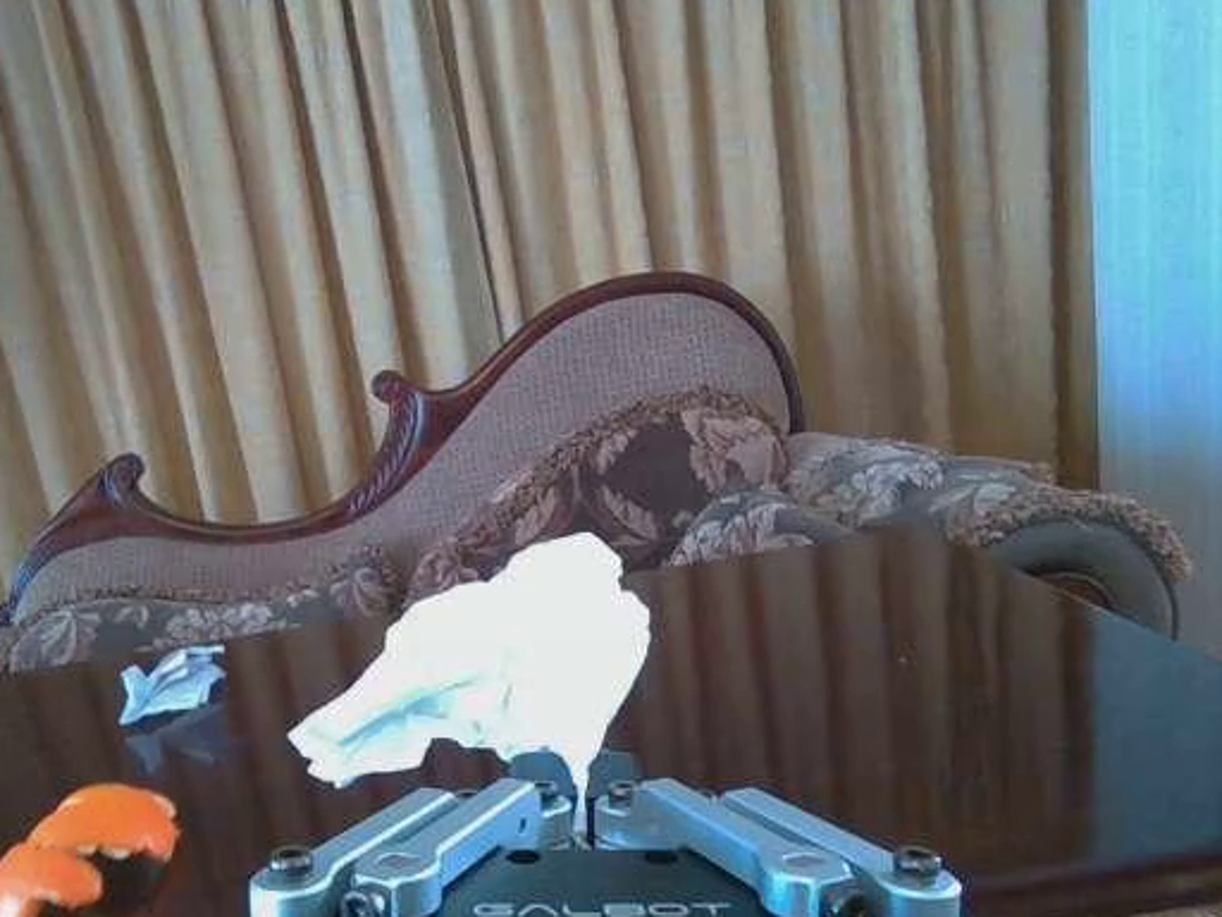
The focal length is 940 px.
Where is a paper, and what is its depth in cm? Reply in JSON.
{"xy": [187, 672], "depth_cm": 59.9}
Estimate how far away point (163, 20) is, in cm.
217.8
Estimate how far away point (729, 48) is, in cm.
227.3
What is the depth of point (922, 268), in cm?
234.1
